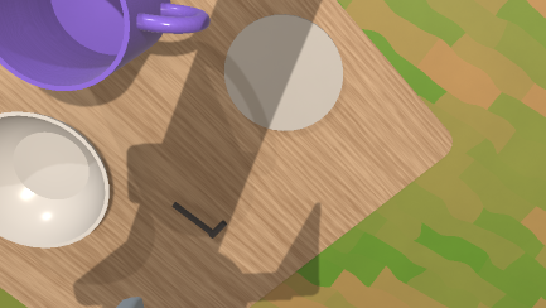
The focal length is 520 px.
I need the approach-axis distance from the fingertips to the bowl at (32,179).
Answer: Approx. 0.293 metres.
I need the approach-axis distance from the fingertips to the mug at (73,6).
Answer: Approx. 0.294 metres.
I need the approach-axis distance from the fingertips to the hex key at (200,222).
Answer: Approx. 0.296 metres.
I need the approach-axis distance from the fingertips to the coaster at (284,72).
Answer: Approx. 0.297 metres.
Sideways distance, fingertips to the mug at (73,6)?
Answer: 0.193 metres left.
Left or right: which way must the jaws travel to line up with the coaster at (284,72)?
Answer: Left.
